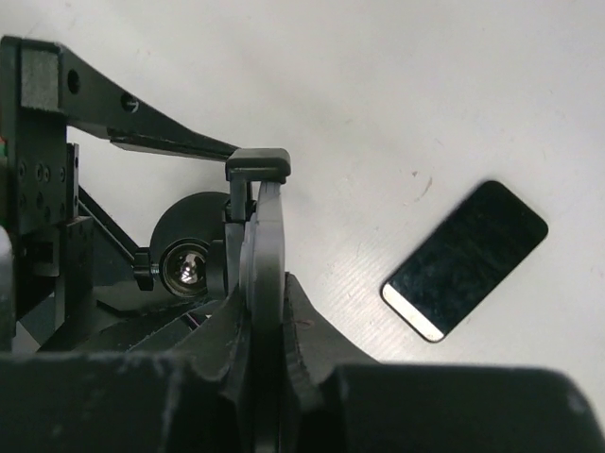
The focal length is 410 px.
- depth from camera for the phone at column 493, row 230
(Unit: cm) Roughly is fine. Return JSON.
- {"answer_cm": 36}
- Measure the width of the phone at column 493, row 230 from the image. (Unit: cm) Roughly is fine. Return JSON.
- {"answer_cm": 7}
